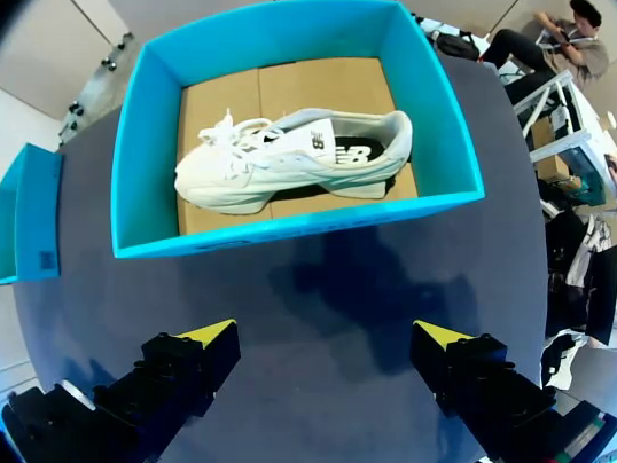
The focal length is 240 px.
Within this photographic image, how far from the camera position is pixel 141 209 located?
237mm

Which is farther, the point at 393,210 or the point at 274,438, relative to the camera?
the point at 274,438

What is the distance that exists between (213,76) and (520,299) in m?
0.688

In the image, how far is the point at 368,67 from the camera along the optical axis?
1.103ft

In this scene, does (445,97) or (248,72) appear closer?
(445,97)

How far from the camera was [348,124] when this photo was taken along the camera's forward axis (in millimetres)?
255

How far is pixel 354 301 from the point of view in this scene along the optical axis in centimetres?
31.8

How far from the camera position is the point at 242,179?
24.6 centimetres

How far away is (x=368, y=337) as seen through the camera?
314 millimetres

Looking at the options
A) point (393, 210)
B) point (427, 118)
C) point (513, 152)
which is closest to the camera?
point (393, 210)

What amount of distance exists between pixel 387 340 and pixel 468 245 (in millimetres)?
196

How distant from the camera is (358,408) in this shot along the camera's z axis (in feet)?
1.001

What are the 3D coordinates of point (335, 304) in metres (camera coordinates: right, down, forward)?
(0.036, 0.099, 0.318)

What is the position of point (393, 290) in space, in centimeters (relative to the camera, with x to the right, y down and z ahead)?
(12.0, 8.3, 31.8)

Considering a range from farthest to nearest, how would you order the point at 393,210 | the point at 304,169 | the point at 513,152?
1. the point at 513,152
2. the point at 304,169
3. the point at 393,210

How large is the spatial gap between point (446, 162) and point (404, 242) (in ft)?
0.433

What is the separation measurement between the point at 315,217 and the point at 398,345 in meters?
0.254

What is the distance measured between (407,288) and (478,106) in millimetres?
382

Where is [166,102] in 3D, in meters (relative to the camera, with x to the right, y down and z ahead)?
(-0.225, -0.202, 0.292)

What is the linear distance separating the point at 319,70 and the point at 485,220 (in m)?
0.373

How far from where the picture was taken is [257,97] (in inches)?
13.18

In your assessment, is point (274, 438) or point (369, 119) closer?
point (369, 119)

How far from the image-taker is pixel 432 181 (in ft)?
0.892
